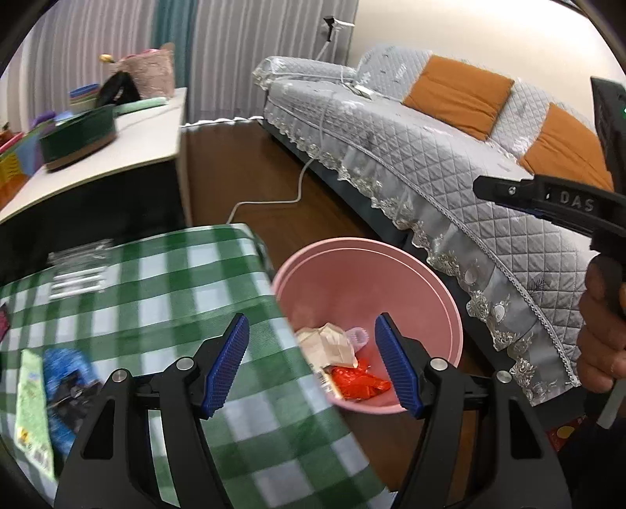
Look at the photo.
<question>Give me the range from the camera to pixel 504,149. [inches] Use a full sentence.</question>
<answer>From the viewpoint of this photo, pixel 504,149 is 27.4 inches away.</answer>
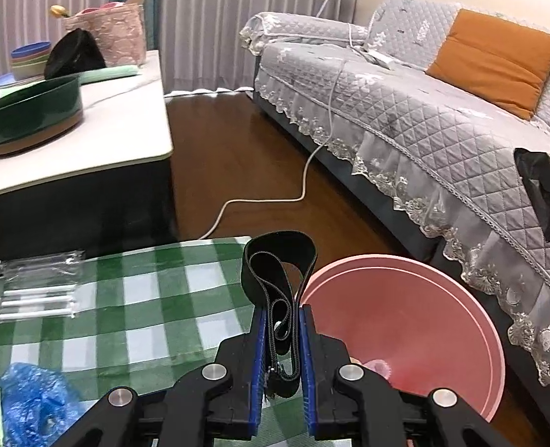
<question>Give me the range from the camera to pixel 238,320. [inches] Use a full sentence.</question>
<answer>From the viewpoint of this photo, pixel 238,320 is 9.2 inches away.</answer>
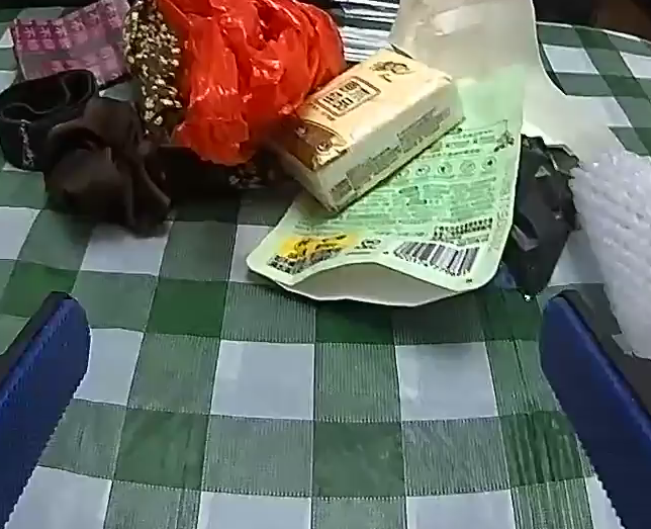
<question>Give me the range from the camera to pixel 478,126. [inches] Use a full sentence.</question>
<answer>From the viewpoint of this photo, pixel 478,126 is 9.8 inches away.</answer>
